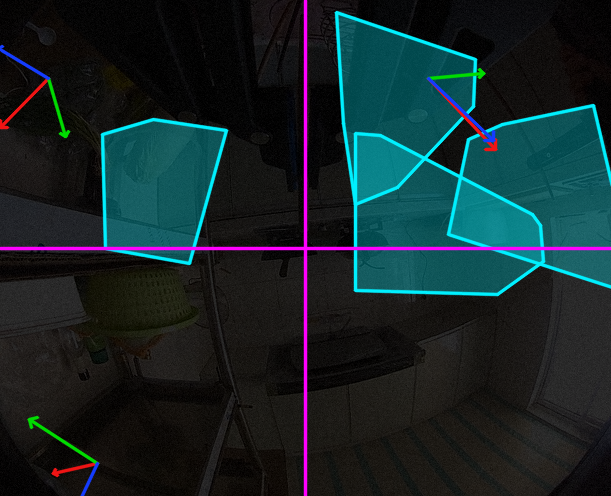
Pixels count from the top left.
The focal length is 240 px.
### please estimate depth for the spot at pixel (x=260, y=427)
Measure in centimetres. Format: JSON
{"answer_cm": 111.8}

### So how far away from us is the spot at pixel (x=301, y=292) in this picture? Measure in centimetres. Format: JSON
{"answer_cm": 160.2}

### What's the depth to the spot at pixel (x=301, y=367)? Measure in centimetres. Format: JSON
{"answer_cm": 121.3}

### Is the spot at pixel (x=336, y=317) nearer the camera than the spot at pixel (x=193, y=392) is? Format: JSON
{"answer": false}

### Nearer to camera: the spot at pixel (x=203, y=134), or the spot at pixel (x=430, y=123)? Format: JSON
{"answer": "spot at pixel (x=203, y=134)"}

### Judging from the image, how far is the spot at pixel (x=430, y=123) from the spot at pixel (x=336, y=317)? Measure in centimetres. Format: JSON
{"answer_cm": 143.9}

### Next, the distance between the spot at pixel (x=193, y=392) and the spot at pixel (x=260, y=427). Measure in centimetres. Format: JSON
{"answer_cm": 94.8}

